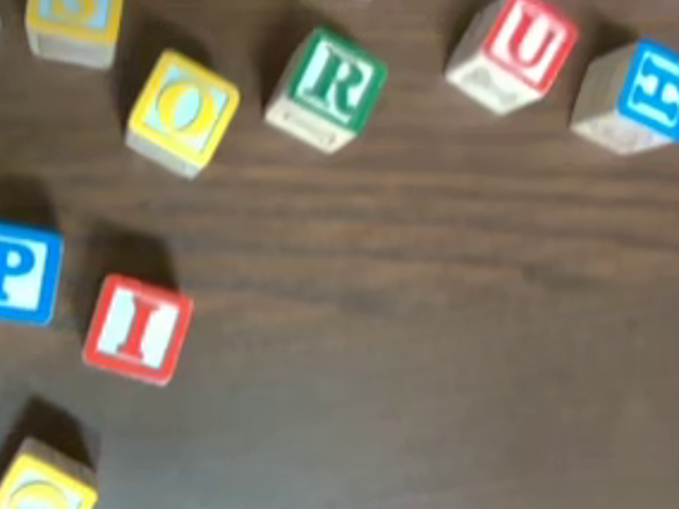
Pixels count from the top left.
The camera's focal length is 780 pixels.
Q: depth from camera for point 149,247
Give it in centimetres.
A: 28.3 centimetres
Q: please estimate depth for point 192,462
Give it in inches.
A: 11.2 inches
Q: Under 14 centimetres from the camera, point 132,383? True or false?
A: False
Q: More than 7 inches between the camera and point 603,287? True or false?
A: True
